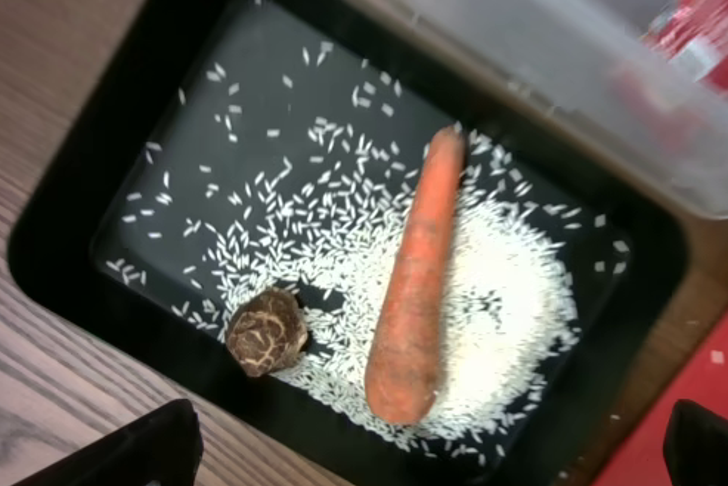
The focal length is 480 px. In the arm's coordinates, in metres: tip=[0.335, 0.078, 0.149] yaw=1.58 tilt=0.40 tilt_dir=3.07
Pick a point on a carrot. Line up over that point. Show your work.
Carrot: at (403, 367)
Where the gripper would land: (424, 310)
Error right in the image ≈ -0.009 m
Error up in the image ≈ -0.026 m
Image right, in the arm's axes = (cos(yaw), sin(yaw)) = (cos(1.58), sin(1.58)) = (-0.009, 1.000)
Image up, in the arm's axes = (-sin(yaw), cos(yaw)) = (-1.000, -0.009)
Move = error right * image right + error up * image up = -0.009 * (-0.009, 1.000) + (-0.026) * (-1.000, -0.009) = (0.026, -0.009) m
Goal = tip + move = (0.335, 0.078) + (0.026, -0.009) = (0.361, 0.069) m
Distance to move = sqrt(0.026^2 + (-0.009)^2) = 0.028 m
Lined up to begin with (within 0.02 m)? 0.028 >= 0.02, so no
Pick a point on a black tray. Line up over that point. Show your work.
Black tray: at (62, 241)
Where the gripper would land: (424, 310)
Error right in the image ≈ -0.174 m
Error up in the image ≈ 0.030 m
Image right, in the arm's axes = (cos(yaw), sin(yaw)) = (cos(1.58), sin(1.58)) = (-0.009, 1.000)
Image up, in the arm's axes = (-sin(yaw), cos(yaw)) = (-1.000, -0.009)
Move = error right * image right + error up * image up = -0.174 * (-0.009, 1.000) + 0.030 * (-1.000, -0.009) = (-0.028, -0.174) m
Goal = tip + move = (0.335, 0.078) + (-0.028, -0.174) = (0.307, -0.096) m
Distance to move = sqrt((-0.028)^2 + (-0.174)^2) = 0.176 m
Lined up to begin with (within 0.02 m)? 0.176 >= 0.02, so no
